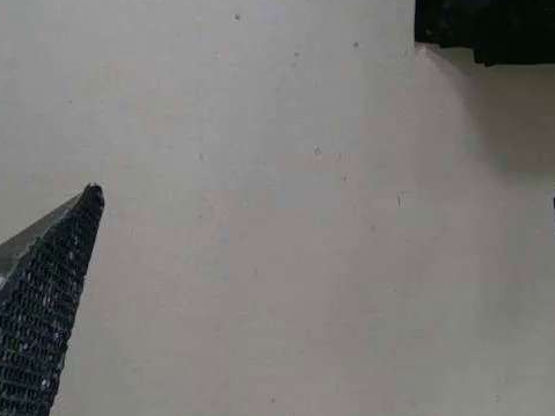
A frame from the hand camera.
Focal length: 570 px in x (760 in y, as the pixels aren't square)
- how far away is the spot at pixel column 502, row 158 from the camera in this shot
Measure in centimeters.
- 51.9 cm
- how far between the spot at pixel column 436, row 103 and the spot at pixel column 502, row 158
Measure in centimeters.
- 7.4 cm
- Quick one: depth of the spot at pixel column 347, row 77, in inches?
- 20.1 in
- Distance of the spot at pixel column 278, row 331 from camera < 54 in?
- Yes
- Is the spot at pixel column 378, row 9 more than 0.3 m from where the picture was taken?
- Yes
